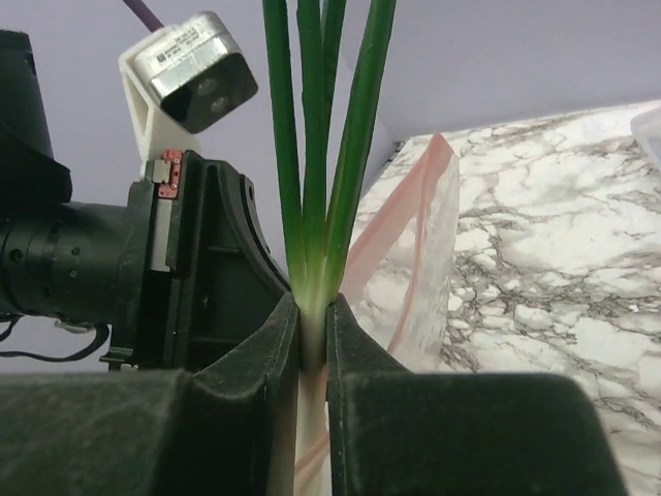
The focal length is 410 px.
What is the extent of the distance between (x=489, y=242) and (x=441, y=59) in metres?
0.333

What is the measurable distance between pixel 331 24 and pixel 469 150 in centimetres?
60.1

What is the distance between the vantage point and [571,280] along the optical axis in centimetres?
40.3

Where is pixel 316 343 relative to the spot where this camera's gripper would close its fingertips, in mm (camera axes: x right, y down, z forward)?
(1, 8, -29)

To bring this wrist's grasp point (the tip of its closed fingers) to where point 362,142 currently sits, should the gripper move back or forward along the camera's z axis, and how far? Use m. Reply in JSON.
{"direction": "back", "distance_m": 0.029}

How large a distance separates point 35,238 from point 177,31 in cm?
10.5

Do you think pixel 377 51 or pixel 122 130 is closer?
pixel 377 51

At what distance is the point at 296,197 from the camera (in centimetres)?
11.9

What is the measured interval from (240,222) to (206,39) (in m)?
0.076

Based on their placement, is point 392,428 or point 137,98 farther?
point 137,98

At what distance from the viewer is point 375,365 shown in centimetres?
8.3

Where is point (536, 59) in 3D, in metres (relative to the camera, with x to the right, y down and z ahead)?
(0.284, -0.266, 0.559)

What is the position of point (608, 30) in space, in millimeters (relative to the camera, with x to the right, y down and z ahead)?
(332, -265, 483)

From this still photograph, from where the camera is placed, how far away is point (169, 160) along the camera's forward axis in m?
0.163

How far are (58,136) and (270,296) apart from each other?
1.618 feet

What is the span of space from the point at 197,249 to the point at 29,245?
72 mm

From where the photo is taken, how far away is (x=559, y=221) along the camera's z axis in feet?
1.514

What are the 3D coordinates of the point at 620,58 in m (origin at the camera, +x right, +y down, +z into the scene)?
(0.356, -0.238, 0.498)

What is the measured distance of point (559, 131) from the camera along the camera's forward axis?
57.1 cm

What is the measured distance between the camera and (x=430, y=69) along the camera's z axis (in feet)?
2.229

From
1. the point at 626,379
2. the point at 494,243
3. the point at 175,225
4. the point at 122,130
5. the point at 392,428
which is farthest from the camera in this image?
the point at 122,130

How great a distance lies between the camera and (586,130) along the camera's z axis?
0.541 metres

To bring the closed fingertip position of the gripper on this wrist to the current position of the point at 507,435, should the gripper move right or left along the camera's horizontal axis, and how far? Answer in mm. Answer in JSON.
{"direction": "right", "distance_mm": 20}

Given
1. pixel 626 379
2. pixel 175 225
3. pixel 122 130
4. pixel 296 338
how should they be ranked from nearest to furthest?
pixel 296 338 → pixel 175 225 → pixel 626 379 → pixel 122 130

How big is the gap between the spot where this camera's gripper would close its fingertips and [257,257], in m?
0.041

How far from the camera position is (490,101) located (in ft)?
2.154
